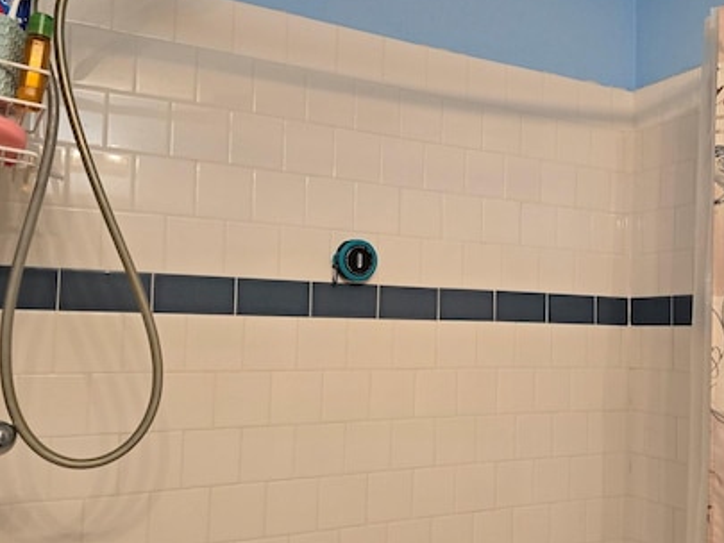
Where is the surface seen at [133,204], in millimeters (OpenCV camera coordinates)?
(-433, -127, 1389)

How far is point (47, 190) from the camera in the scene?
1.34 meters

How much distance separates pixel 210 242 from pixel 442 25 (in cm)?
78

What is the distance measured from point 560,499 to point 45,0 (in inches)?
61.7

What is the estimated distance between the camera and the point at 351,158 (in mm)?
1550

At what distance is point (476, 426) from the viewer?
1.64 meters

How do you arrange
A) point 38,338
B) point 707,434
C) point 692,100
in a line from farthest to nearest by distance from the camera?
point 692,100, point 38,338, point 707,434

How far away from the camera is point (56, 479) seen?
1320 mm

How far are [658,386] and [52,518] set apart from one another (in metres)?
1.39

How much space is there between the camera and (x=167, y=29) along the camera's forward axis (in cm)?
143

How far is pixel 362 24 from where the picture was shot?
1.60 m

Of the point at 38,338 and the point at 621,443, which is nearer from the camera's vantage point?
the point at 38,338

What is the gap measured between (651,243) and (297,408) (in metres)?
1.03

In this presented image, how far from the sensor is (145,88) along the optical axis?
1407 mm

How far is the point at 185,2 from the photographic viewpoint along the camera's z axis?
1.45m

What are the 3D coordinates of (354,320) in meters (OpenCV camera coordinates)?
(-0.01, 0.11, 1.53)

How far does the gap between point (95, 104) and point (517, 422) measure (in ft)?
3.81

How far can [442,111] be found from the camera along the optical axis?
1.65 m

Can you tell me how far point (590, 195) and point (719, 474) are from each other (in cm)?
91

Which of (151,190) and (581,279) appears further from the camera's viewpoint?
(581,279)

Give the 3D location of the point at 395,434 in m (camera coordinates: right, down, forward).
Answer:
(0.08, 0.37, 1.55)

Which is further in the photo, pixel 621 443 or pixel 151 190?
pixel 621 443

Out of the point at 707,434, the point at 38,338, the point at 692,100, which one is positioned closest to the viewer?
the point at 707,434
